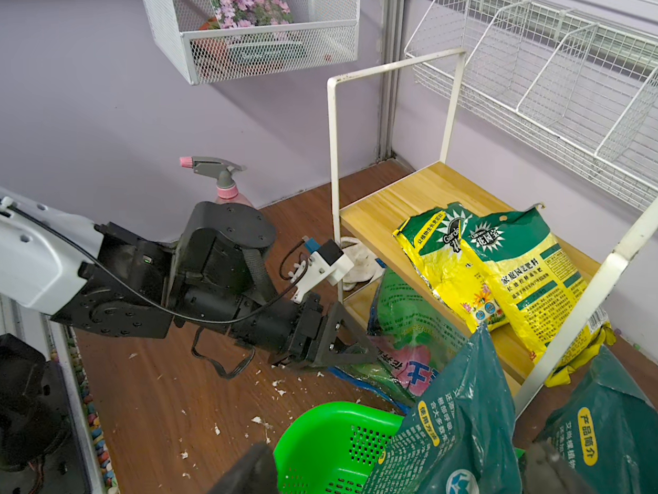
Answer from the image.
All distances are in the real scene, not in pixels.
how far is it pixel (646, 311) to pixel (543, 266)
Tell me briefly.
Answer:
Looks like 41.3 cm.
From the camera, how far is pixel (100, 388)? Tell me briefly.
Answer:
Close to 53.9 cm.
What is the distance between the camera and pixel (131, 76)? Answer in a sentence.
Answer:
That's 60.4 cm.
